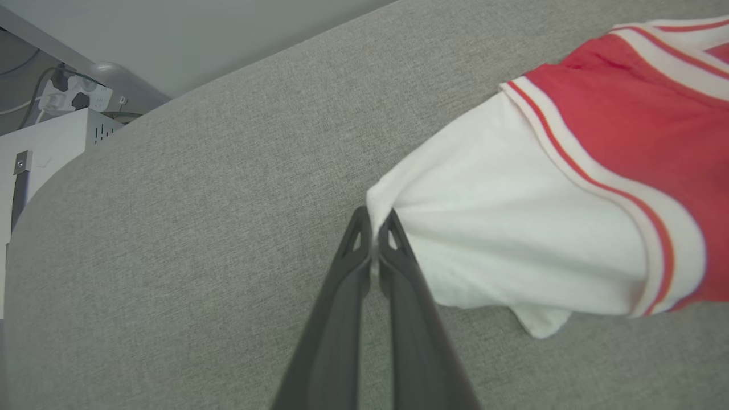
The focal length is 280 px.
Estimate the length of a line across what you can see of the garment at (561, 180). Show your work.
True size: about 13.3 cm
Opposite edges: (539, 67), (588, 312)
Apparent size = sqrt((588 - 539)^2 + (312 - 67)^2) = 250 px
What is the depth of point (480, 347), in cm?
12.8
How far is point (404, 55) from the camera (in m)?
0.17
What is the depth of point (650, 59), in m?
0.15
